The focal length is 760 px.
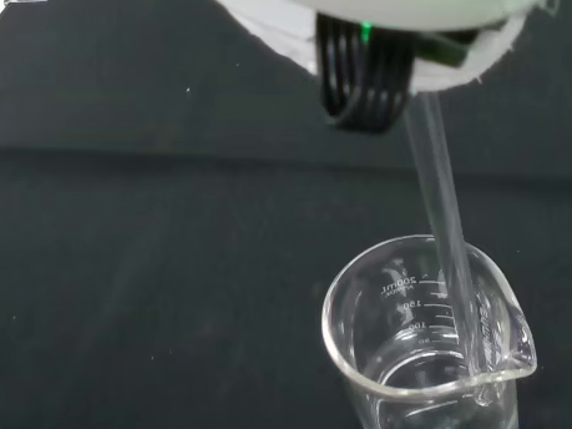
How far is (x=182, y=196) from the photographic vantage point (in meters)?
0.469

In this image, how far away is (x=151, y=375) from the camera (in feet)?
1.279

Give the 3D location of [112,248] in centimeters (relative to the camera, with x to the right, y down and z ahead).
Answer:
(-10.3, 2.0, 45.4)

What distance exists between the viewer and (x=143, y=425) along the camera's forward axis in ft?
1.221

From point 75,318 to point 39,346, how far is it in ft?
0.077

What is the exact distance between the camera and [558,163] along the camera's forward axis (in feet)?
1.362

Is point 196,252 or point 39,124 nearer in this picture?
point 196,252

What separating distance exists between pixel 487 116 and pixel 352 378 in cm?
24.7

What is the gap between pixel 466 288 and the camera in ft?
0.955

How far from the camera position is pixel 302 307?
1.295 feet

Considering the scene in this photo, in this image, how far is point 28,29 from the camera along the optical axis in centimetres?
63.9

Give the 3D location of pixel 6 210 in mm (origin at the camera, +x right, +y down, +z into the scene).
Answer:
(-180, -3, 499)

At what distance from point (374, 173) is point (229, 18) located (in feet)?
0.689

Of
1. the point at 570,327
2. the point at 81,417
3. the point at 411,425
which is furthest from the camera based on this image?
the point at 81,417

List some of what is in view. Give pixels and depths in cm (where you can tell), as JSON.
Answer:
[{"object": "beaker", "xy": [433, 385]}, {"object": "rod", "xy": [452, 262], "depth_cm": 28.3}]

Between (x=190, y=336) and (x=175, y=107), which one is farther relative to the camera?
(x=175, y=107)

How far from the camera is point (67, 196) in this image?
494mm
